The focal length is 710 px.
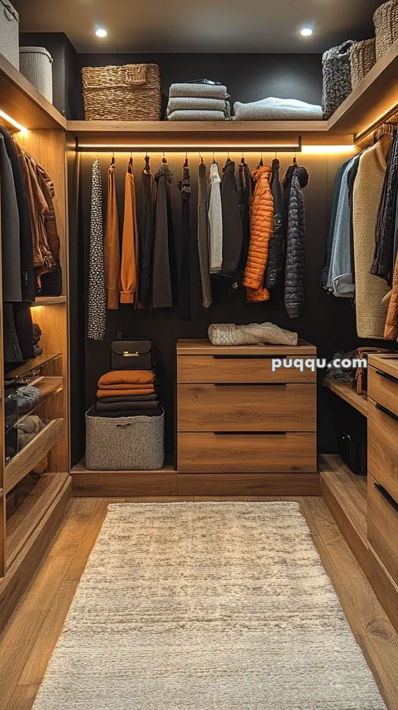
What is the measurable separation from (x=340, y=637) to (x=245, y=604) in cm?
40

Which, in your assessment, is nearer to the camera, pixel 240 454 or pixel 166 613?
pixel 166 613

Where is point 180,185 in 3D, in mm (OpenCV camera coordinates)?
(-110, -1029, 4324)

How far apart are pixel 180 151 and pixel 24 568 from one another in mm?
2670

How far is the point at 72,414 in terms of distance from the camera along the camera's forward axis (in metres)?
4.28

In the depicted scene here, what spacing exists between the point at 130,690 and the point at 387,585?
1.02 metres

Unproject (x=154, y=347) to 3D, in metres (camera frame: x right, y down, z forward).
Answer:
(-0.29, -0.05, 4.59)

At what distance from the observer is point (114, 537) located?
11.2 feet

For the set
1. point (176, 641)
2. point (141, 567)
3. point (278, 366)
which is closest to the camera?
point (176, 641)

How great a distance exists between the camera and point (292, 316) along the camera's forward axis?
4.14 m

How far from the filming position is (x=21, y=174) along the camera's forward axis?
3025 mm

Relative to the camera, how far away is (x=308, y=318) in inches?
180

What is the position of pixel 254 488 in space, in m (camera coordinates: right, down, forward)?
(0.32, 0.77, 4.13)

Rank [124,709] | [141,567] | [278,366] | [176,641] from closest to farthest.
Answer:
[124,709], [176,641], [141,567], [278,366]

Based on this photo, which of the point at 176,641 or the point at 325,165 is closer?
the point at 176,641

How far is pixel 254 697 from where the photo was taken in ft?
6.71

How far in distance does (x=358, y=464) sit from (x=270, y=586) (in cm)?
140

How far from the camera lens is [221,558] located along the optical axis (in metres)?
3.13

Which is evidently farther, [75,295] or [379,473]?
[75,295]

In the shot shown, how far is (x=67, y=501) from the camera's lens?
3936 mm

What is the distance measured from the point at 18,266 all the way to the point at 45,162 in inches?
53.6

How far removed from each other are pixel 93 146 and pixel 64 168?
428mm

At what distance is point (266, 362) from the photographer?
4.06m
